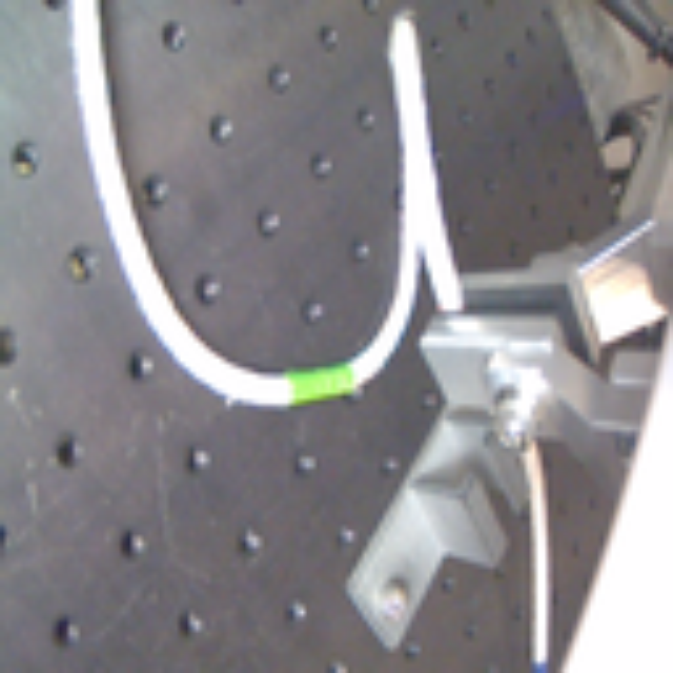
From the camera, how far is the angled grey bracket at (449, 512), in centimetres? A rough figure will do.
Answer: It's roughly 18 centimetres from the lens.
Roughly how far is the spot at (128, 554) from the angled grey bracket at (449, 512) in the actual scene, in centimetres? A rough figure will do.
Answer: Around 10 centimetres, point to point.
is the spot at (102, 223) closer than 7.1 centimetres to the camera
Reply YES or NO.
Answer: NO.
